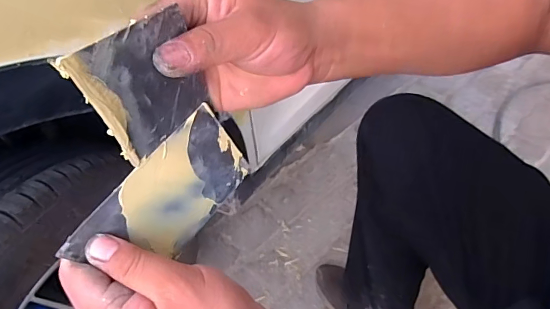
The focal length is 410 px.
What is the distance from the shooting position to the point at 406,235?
0.598 metres

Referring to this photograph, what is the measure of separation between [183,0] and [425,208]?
471mm

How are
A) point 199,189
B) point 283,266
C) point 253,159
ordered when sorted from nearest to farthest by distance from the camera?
point 199,189
point 253,159
point 283,266

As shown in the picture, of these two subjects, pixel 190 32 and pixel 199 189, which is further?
pixel 199 189

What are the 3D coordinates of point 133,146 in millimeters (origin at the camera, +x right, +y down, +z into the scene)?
(-90, -5, 261)

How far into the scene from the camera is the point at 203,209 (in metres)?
0.319

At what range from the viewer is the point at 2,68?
361 millimetres

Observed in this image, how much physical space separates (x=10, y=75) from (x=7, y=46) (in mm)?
25

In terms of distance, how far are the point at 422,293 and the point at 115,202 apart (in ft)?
2.759

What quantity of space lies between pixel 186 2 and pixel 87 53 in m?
0.078

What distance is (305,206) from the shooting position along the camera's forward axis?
111.6cm

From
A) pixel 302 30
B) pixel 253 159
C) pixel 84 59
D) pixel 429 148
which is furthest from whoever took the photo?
pixel 253 159

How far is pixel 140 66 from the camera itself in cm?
23.2

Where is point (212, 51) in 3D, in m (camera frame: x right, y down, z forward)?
(-0.037, -0.061, 0.241)

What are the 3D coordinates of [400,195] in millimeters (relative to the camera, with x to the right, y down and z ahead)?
(185, 60, 602)

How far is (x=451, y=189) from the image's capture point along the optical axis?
58.6 centimetres

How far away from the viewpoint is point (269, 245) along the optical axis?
104.0 centimetres

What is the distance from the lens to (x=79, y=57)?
19.6 cm

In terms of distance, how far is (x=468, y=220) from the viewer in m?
0.572

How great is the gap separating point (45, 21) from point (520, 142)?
1288 mm

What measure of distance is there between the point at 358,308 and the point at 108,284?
2.075 feet

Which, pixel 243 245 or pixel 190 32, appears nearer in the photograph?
pixel 190 32
